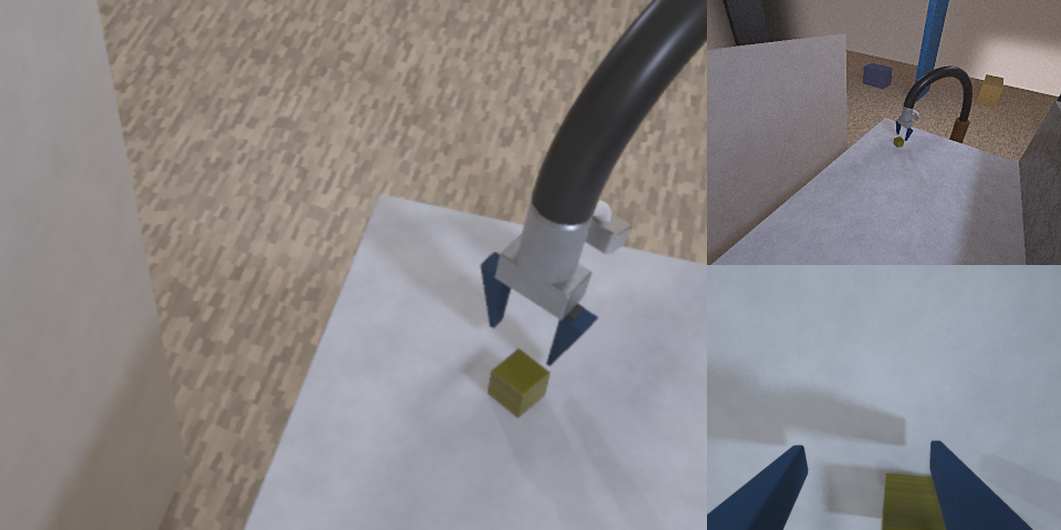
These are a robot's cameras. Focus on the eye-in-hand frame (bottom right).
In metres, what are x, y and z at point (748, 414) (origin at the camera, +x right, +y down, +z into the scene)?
(-0.074, 0.009, 0.130)

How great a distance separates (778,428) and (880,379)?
0.214 feet

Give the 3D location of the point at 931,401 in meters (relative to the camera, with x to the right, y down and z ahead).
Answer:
(0.026, 0.002, 0.122)

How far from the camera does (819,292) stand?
0.346ft

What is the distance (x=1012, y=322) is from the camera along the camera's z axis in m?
0.105

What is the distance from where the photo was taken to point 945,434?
5.05 inches

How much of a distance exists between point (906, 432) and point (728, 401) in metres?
0.098

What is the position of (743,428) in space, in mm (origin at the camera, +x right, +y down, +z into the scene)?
(-79, 17, 134)

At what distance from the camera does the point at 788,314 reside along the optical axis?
0.360ft

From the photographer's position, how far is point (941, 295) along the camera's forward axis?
103mm

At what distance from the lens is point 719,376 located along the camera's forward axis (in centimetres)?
12.3

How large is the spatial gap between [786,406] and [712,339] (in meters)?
0.047

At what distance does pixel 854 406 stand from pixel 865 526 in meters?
0.089

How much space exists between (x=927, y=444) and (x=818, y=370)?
0.072 meters

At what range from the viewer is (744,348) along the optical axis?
11.7 cm

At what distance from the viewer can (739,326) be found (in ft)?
0.371

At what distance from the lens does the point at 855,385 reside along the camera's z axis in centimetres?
12.1
